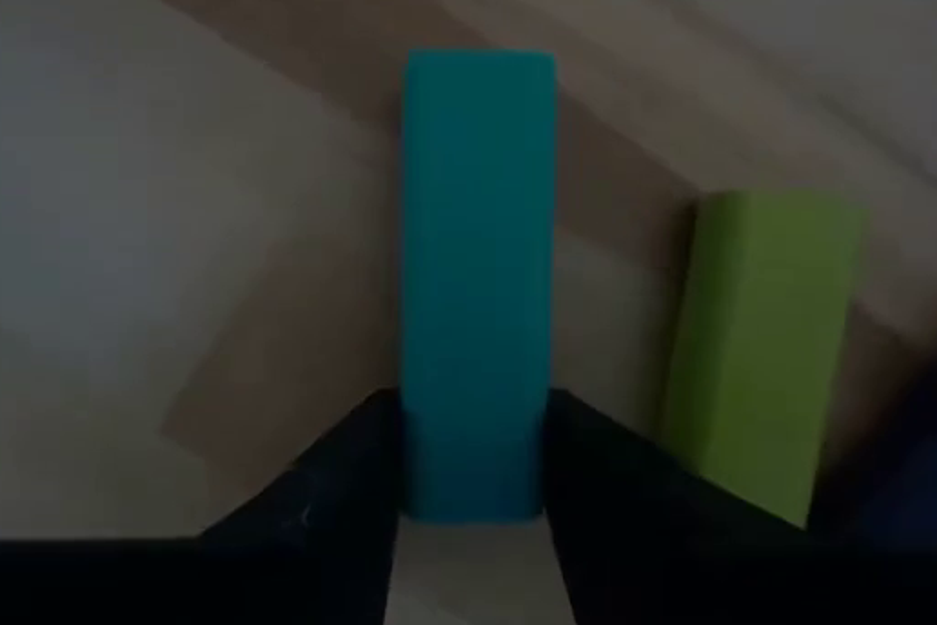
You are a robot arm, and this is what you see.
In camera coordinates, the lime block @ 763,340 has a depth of 3 in.
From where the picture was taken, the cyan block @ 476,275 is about 3 in away.
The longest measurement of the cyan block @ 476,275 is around 3 in.
